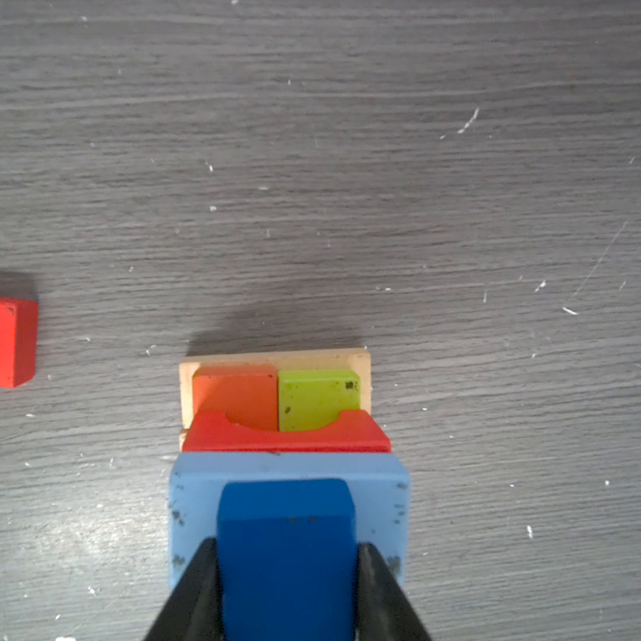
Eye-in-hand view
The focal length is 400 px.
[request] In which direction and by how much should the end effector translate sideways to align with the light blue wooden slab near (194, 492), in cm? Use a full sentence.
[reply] The left-right offset of the light blue wooden slab near (194, 492) with respect to the end effector is 2.5 cm left.
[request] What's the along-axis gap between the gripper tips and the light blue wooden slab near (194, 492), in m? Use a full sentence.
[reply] To be level with the light blue wooden slab near (194, 492), the gripper must still advance 0.009 m.
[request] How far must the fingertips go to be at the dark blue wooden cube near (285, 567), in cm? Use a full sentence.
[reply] The dark blue wooden cube near (285, 567) sits 1.5 cm from the gripper's fingertips.
